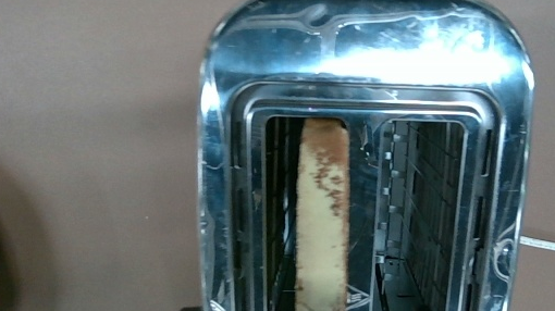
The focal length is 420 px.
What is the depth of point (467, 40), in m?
0.176
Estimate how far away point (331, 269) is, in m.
0.172
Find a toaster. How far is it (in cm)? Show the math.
Location: (414, 77)
Opposite edges: (199, 203), (522, 203)
Apparent size = 522 - 199 = 323 px
Real size: about 15.0 cm
Distance = focal length * real size / apparent size = 420 * 15.0 / 323 = 19.5 cm
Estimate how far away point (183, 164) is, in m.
0.374
